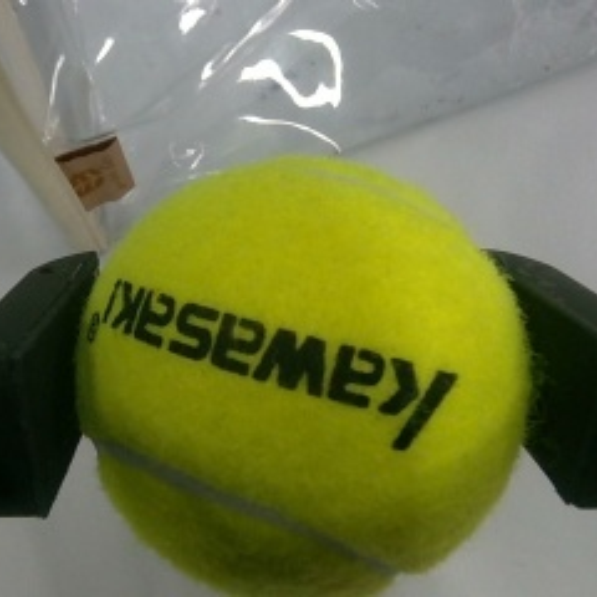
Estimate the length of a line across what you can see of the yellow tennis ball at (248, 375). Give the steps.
Real size ≈ 6.6 cm
Edge pixels: (78, 375), (528, 375)
Size in pixels = 528 - 78 = 450 px
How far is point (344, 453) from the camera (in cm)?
6.6
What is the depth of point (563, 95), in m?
0.189
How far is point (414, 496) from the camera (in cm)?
6.5
